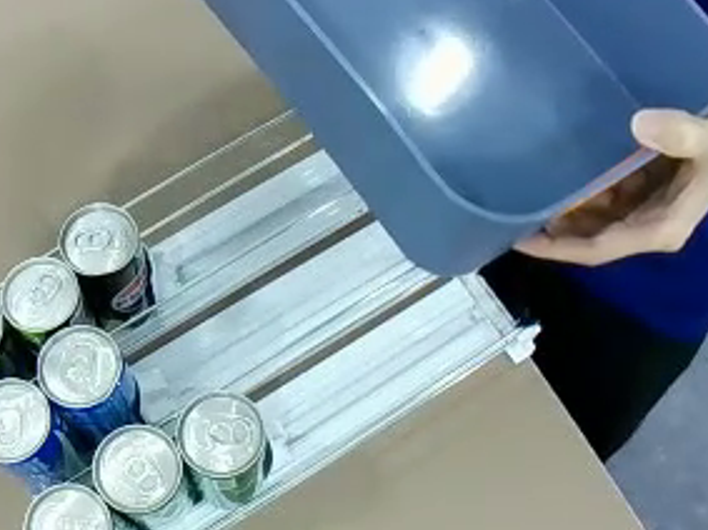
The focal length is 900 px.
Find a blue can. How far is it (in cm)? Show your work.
Pixel: (86, 376)
Edge pixels: (55, 404), (124, 360)
Size in the image = sqrt((124 - 55)^2 + (404 - 360)^2) = 82 px
Physical size ≈ 4.9 cm
Depth = focal length * physical size / size in the image = 900 * 4.9 / 82 = 53.8 cm
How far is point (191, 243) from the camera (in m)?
0.700
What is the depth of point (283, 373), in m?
0.671
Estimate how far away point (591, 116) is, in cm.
47.3
